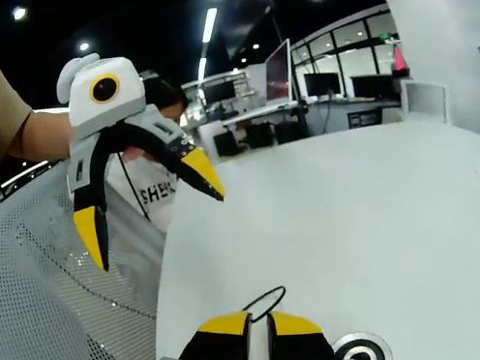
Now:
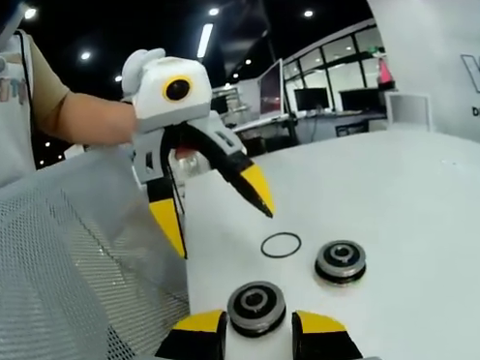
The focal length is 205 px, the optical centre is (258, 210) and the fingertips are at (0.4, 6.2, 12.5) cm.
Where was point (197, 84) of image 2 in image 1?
[125, 81]
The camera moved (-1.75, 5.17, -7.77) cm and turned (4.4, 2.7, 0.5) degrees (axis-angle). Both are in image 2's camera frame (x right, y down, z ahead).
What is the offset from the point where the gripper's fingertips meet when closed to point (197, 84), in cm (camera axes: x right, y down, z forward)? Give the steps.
Same point in image 1: (125, 81)
Lens distortion: too large to triangulate
Depth by eye ≈ 15.3 cm
Right of the camera ≈ -5.5 cm
Down from the camera ≈ -11.3 cm
Offset = (right, down, depth) - fingertips = (-5.5, -11.3, 15.3) - (0.4, 6.2, 12.5) = (-5.9, -17.5, 2.8) cm
Is that point where the fingertips would close? no
